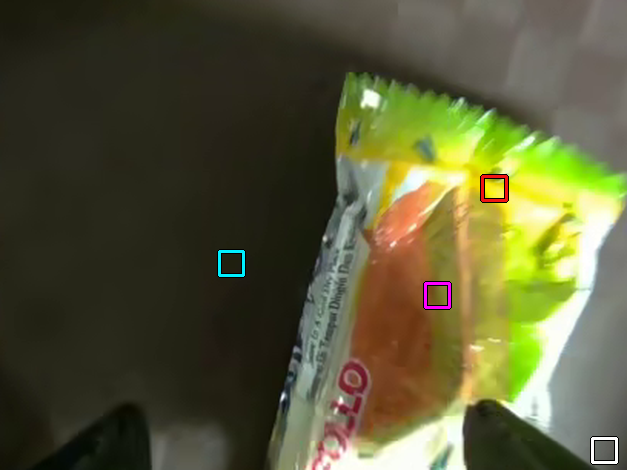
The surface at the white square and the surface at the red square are 0.073 m apart.
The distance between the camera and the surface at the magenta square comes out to 0.087 m.
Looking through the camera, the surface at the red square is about 0.088 m away.
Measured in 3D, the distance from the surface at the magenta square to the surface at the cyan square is 0.042 m.
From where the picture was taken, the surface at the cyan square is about 0.104 m away.
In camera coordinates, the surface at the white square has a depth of 0.114 m.
